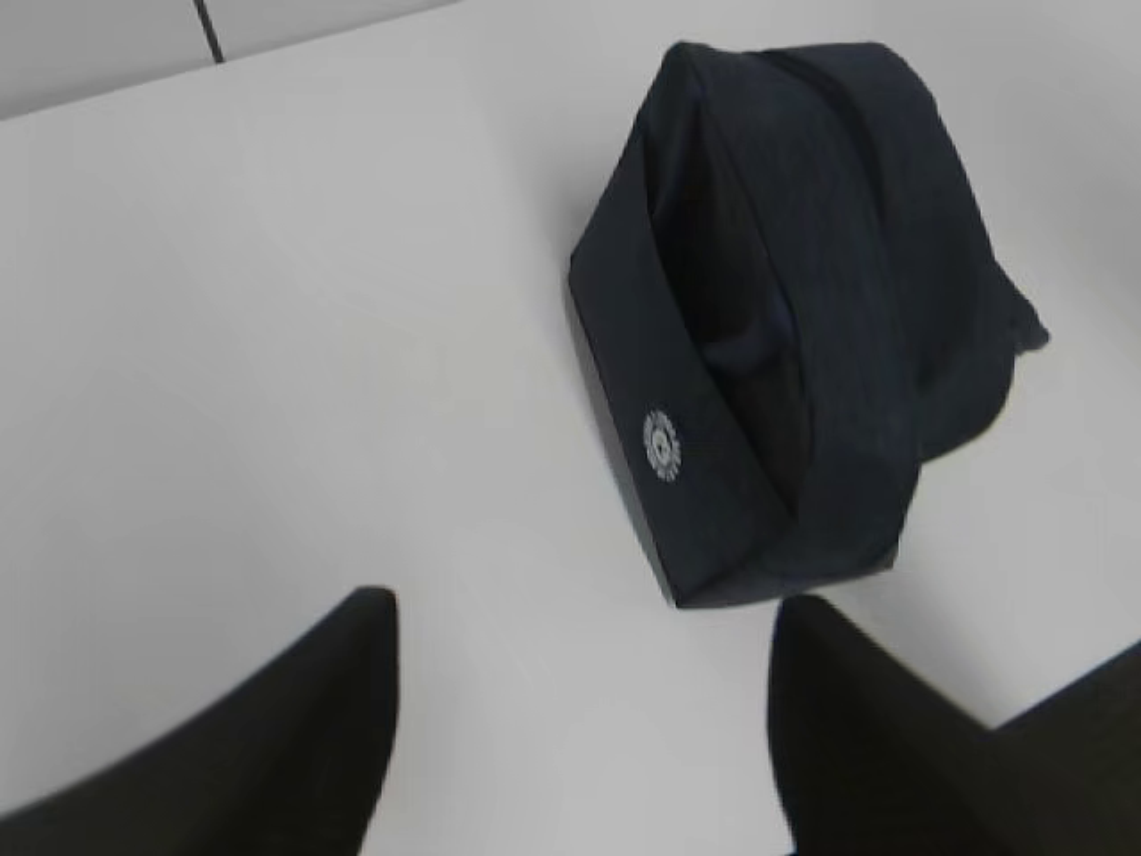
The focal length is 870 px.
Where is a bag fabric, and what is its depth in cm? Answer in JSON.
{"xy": [806, 321], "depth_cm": 31.0}
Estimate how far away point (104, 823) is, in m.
0.064
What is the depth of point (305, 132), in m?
0.581
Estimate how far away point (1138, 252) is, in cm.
58.1
